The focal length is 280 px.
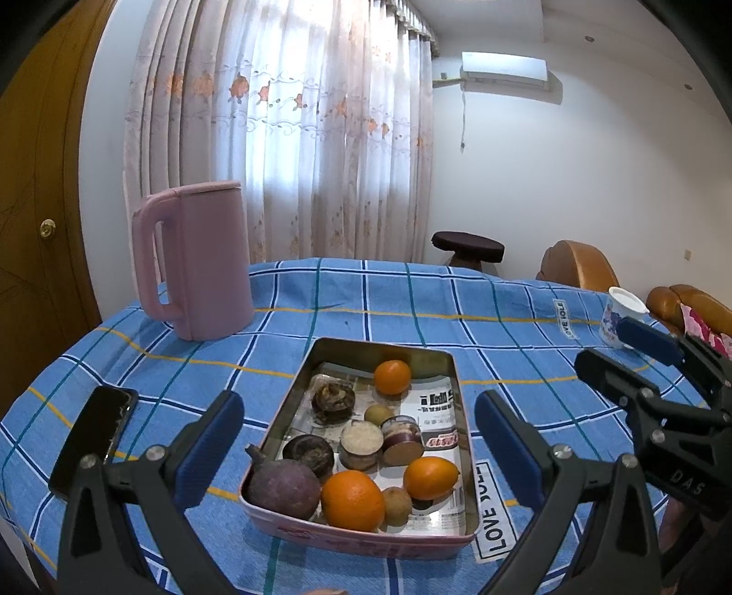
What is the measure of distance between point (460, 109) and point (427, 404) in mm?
2771

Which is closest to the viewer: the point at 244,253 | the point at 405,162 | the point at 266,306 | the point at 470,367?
the point at 470,367

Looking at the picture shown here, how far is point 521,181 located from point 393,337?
8.096ft

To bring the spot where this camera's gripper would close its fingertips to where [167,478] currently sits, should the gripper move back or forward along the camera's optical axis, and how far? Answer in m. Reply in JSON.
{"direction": "back", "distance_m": 0.076}

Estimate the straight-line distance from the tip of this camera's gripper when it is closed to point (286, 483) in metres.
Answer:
0.077

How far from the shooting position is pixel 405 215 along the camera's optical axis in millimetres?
2108

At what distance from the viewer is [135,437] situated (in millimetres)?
187

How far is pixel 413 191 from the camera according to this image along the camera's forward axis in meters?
2.139

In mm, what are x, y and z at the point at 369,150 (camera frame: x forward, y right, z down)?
(1541, 72, -1017)

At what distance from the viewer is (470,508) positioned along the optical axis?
0.145 metres

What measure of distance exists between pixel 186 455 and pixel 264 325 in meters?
0.350

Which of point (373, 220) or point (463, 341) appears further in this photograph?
point (373, 220)

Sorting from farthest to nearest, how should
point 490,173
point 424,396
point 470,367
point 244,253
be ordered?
1. point 490,173
2. point 244,253
3. point 470,367
4. point 424,396

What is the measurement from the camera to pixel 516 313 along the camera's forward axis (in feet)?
1.459

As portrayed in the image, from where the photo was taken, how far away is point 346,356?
0.306m

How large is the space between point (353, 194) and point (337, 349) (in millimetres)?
1385

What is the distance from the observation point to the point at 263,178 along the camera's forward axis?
3.430 feet

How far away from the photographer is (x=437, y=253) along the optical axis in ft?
8.415

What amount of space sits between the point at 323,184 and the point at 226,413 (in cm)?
144.7

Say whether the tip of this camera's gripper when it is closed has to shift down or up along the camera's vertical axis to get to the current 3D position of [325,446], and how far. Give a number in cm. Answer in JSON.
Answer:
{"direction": "down", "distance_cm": 6.7}

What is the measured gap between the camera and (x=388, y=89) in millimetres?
1463

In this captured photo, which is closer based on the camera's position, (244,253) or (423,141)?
(244,253)

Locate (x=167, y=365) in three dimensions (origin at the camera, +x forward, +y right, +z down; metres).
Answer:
(0.290, -0.241, 0.066)

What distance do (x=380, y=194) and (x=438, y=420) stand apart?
5.987ft

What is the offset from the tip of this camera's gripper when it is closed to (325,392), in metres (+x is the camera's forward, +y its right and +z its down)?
(0.122, -0.030, 0.038)

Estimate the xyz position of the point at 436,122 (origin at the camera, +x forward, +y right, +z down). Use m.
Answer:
(2.129, 0.747, -1.811)

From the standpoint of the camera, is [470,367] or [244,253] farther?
[244,253]
